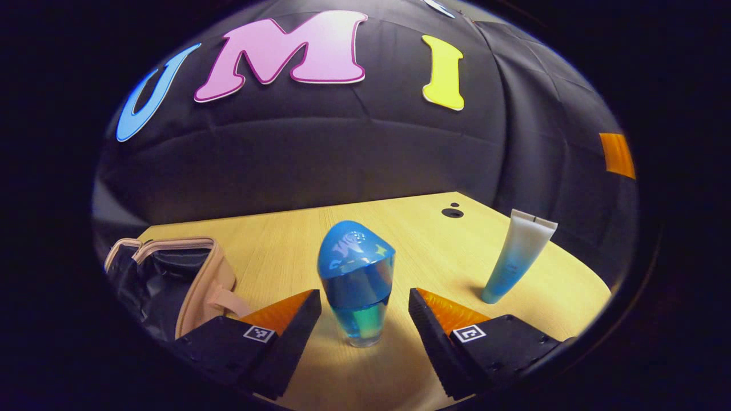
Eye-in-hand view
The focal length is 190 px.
Where along the depth axis is the tube at column 517, row 254, counting from the camera? (in mm) Answer in JSON.
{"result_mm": 123}
Which is the more faraway one, the bench at column 400, row 240 or pixel column 446, row 305? Answer in JSON.
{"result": "bench at column 400, row 240"}
From the camera, how far is pixel column 245, row 112? (in mm) Answer in JSON.
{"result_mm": 256}
is pixel column 483, row 270 more distant from the lens than pixel column 364, row 311
Answer in JSON.
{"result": true}
please estimate depth for pixel column 490, row 117
(in mm) Answer in JSON.
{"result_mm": 428}
Check whether the distance from the camera to pixel column 513, row 253 exceeds 56 millimeters. Answer in JSON.
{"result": true}
Depth to pixel column 294, row 149, please. (in mm) Answer in JSON.
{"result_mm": 345}
Compute the norm of the vector from pixel column 490, row 117 to the bench at column 400, row 240. (in mm) Answer in JSON.
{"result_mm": 557}
